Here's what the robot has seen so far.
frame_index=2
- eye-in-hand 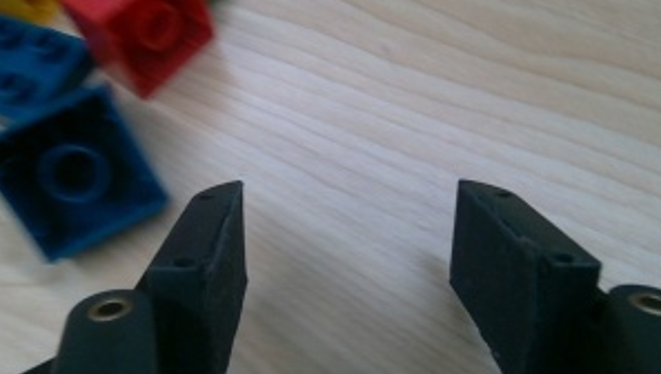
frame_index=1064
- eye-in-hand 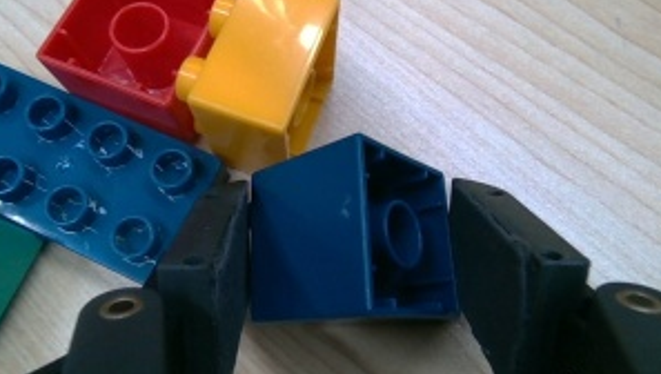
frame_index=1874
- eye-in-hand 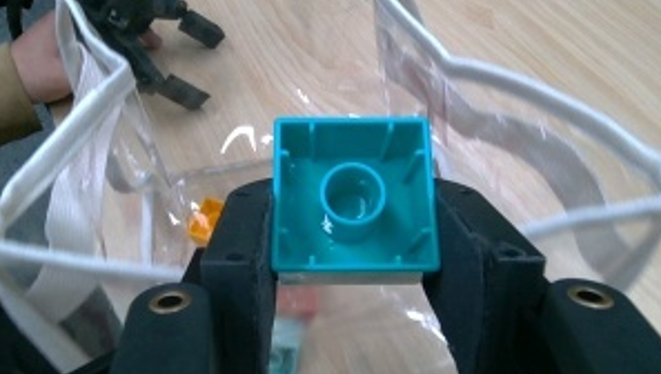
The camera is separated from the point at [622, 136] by 16.8 centimeters.
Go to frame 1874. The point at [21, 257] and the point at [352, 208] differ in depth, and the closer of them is the point at [352, 208].
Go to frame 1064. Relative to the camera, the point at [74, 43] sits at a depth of 10.3 centimeters.
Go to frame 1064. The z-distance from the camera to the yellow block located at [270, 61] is 9.0 centimeters.
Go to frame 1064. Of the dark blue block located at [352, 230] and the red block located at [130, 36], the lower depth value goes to the dark blue block.
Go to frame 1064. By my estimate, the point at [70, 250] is 10.8 centimeters from the camera.
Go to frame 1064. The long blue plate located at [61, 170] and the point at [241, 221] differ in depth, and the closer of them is the point at [241, 221].
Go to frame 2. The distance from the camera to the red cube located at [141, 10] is 12.1 centimeters.
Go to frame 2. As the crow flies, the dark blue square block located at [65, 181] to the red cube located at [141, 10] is 4.7 centimeters.
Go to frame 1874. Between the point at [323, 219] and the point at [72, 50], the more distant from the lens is the point at [72, 50].
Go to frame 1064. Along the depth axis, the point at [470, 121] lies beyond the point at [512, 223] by 4.7 centimeters.
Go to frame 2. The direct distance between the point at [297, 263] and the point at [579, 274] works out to 6.6 centimeters.
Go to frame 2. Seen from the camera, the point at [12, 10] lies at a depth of 15.1 centimeters.
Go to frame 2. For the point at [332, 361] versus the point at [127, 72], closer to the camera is the point at [332, 361].
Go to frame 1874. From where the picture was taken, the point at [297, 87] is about 44.8 centimeters away.
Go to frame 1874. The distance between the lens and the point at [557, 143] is 21.4 centimeters.
